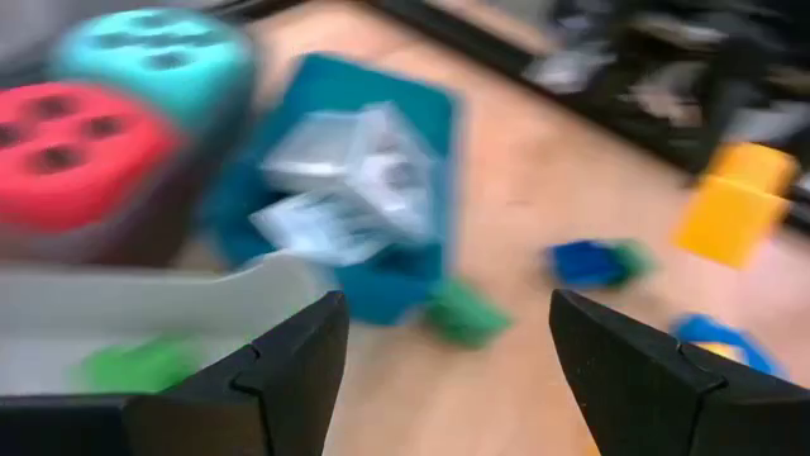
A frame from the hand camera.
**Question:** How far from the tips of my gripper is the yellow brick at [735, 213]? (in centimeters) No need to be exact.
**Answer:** Estimated at 17 cm.

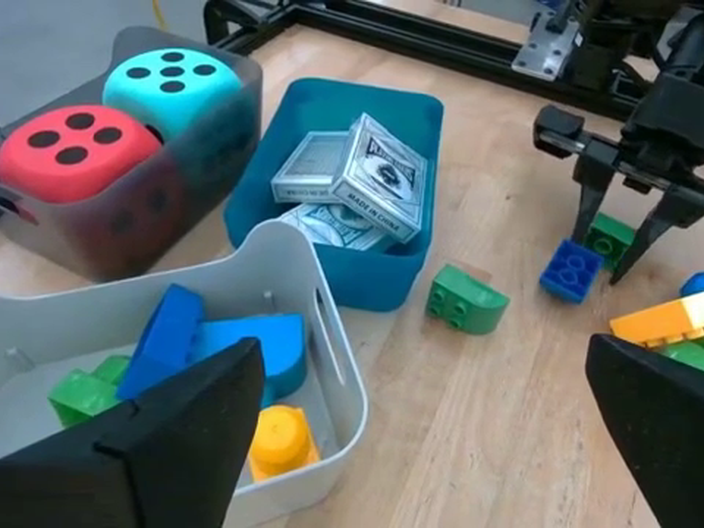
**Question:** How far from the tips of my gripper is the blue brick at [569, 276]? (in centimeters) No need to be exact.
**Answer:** Estimated at 26 cm.

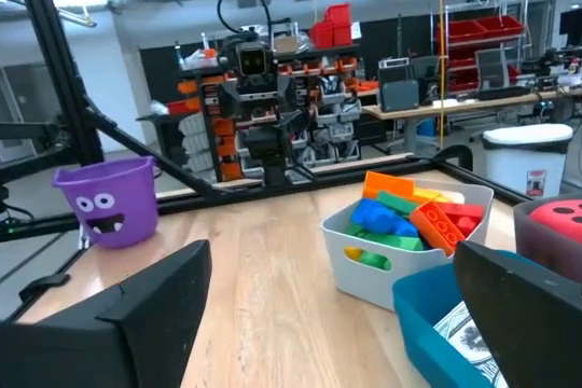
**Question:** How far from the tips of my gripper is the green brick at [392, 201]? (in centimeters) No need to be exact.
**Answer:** Estimated at 32 cm.

